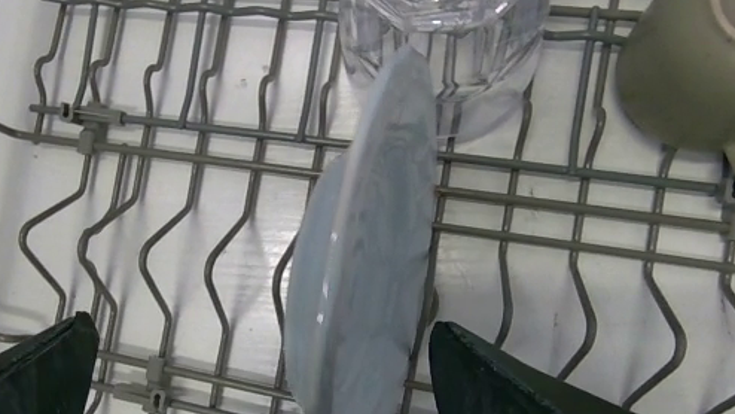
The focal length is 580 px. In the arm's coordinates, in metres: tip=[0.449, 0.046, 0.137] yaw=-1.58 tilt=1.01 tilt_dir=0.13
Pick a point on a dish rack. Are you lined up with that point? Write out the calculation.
Dish rack: at (94, 125)
Spot straight below the gripper: (329, 330)
Gap right in the picture ≈ -0.119 m
Gap up in the picture ≈ 0.101 m
Picture right, in the arm's axes = (cos(yaw), sin(yaw)) = (cos(-1.58), sin(-1.58)) = (-0.009, -1.000)
Picture up, in the arm's axes = (-sin(yaw), cos(yaw)) = (1.000, -0.009)
Move = gap right × picture right + gap up × picture up = -0.119 × (-0.009, -1.000) + 0.101 × (1.000, -0.009) = (0.102, 0.118) m
New position = tip + move = (0.449, 0.046) + (0.102, 0.118) = (0.551, 0.164) m
Length of the move = √(0.102² + 0.118²) = 0.156 m
Lined up (within 0.02 m)? 0.156 ≥ 0.02, so no
